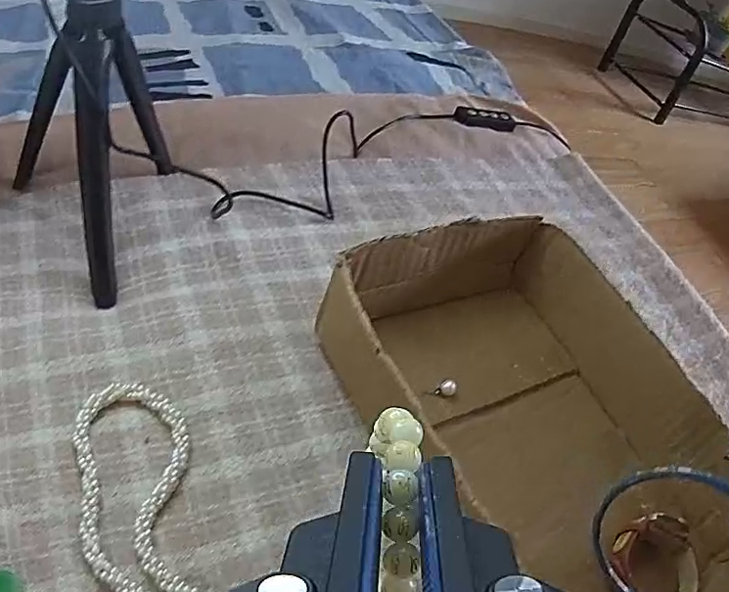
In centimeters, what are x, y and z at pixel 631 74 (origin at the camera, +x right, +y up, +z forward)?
(93.1, 79.2, 188.2)

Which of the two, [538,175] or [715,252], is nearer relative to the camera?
[538,175]

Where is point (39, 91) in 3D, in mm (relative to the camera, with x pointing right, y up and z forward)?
(-202, 128, 321)

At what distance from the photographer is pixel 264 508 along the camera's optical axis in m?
0.274

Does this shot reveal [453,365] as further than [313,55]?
No

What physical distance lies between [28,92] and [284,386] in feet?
1.291

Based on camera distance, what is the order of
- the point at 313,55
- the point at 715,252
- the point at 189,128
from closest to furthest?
the point at 189,128 → the point at 313,55 → the point at 715,252

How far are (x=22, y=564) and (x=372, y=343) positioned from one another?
0.641 ft

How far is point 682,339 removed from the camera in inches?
17.05

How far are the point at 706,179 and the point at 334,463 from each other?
160.5 centimetres

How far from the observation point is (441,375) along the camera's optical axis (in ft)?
1.139

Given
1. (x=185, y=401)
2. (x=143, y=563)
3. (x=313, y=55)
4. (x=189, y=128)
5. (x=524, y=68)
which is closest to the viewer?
(x=143, y=563)

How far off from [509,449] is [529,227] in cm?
14.7

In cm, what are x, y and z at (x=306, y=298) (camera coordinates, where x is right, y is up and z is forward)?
(-3.6, -0.2, 37.3)

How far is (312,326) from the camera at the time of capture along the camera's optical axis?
36.0cm

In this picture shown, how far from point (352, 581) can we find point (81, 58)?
301mm

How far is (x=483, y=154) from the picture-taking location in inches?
21.65

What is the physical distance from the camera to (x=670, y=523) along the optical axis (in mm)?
279

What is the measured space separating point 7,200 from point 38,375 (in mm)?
152

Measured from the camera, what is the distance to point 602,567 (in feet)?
0.903

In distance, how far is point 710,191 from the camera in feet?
4.741

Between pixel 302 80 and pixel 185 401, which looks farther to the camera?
pixel 302 80

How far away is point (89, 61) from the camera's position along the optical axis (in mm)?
282
